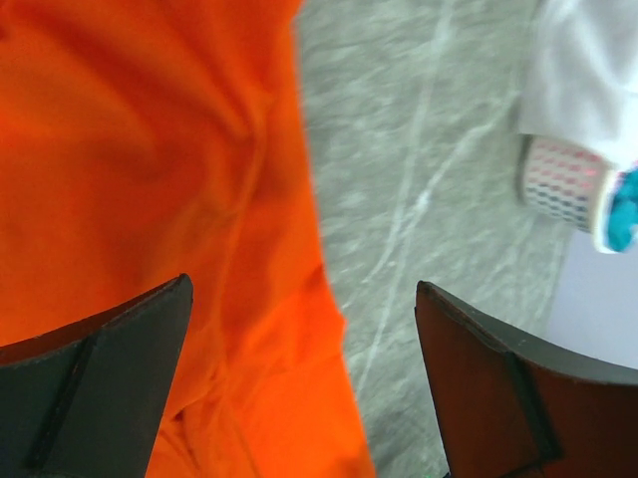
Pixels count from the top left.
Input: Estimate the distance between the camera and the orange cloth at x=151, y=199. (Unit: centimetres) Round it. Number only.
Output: 17
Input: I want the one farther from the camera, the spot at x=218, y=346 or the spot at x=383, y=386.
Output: spot at x=383, y=386
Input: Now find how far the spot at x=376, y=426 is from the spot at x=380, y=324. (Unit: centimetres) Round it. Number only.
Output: 12
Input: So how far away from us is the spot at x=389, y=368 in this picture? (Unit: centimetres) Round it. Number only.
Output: 36
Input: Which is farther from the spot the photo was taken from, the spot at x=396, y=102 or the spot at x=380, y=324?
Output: spot at x=380, y=324
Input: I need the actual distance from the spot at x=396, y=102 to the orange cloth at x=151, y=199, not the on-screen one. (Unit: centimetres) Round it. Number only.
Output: 17
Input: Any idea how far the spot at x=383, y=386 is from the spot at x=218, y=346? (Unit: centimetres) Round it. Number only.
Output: 21
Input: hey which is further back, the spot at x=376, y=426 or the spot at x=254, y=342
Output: spot at x=376, y=426
